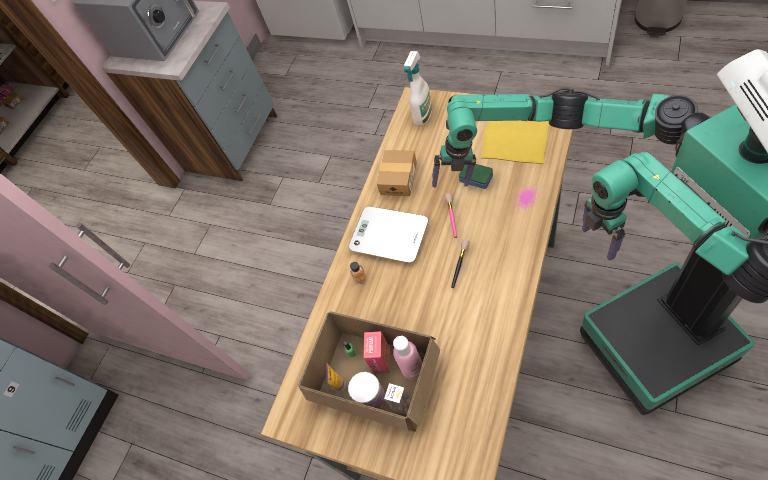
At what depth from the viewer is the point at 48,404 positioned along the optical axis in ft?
7.37

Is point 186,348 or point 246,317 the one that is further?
point 246,317

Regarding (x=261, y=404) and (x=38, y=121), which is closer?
(x=261, y=404)

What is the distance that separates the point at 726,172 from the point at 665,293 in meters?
1.06

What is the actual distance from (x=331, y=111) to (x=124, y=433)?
6.614ft

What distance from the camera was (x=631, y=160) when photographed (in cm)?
111.0

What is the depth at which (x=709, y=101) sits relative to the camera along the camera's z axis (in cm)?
285.6

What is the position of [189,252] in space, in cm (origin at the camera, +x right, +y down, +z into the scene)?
(-103.9, 6.7, 300.8)

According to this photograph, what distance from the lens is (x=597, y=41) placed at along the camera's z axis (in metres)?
3.00

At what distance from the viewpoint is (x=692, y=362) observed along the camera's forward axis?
200.1 centimetres

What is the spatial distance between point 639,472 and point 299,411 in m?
1.35

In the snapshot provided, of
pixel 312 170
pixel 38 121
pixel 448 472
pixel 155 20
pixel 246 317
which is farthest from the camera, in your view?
pixel 38 121

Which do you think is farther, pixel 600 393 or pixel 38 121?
pixel 38 121

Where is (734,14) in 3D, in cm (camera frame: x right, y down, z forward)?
(194.2, -125.0, 312.2)

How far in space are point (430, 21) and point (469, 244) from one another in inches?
79.01

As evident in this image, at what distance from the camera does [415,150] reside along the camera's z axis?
1.92 m

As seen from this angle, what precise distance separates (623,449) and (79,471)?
2294 millimetres

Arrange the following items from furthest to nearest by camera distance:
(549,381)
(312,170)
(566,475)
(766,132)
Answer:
(312,170), (549,381), (566,475), (766,132)

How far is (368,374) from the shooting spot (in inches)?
57.22

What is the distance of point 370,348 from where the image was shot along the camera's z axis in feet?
4.73

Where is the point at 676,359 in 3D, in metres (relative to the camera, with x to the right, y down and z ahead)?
(1.047, 0.428, 2.017)

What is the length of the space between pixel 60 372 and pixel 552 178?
2.03 m

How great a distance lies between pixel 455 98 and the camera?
1434 millimetres
